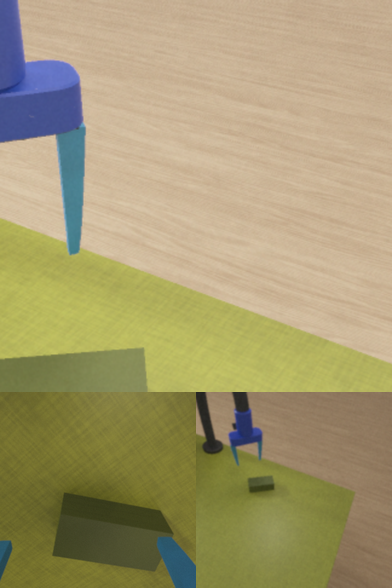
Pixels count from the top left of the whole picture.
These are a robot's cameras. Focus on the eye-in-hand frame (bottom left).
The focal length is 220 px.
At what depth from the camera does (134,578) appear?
0.873 feet

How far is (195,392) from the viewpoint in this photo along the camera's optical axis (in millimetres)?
175

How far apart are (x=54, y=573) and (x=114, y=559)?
0.093 meters

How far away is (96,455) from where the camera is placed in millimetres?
193

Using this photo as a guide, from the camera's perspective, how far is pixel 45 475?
19.8 cm

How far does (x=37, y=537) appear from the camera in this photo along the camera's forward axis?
23.0 centimetres

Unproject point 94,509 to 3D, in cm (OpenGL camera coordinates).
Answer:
(-0.3, -1.7, -19.5)

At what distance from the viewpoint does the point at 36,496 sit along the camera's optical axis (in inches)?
8.16

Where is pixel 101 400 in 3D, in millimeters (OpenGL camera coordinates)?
(3, 69, -172)

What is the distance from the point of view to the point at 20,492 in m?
0.205

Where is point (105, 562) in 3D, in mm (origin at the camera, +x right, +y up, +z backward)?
(7, -65, -201)

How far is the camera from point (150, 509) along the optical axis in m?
0.219

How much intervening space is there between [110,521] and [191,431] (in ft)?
0.330

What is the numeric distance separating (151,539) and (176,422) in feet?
0.326

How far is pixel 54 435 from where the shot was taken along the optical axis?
0.598ft
